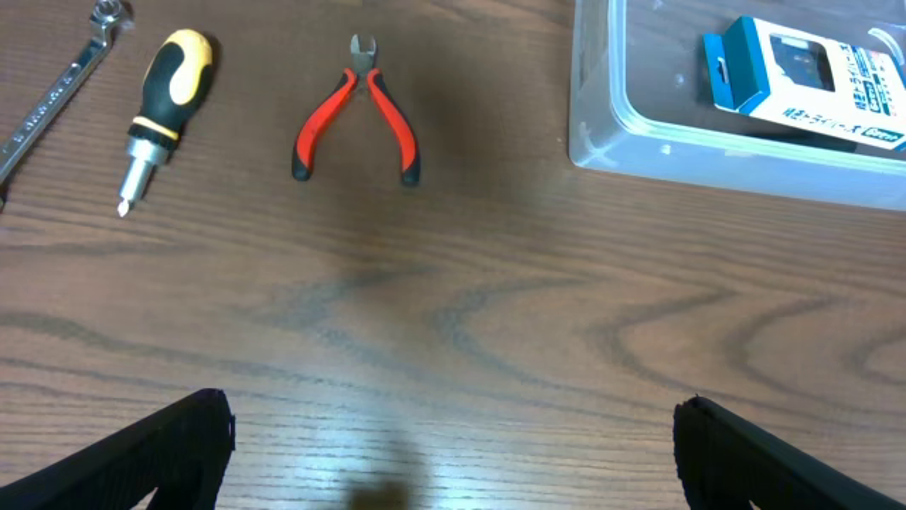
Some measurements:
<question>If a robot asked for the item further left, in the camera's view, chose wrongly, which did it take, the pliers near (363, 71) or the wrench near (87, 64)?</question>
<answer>the pliers</answer>
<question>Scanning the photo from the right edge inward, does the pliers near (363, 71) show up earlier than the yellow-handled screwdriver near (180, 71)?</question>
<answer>yes</answer>
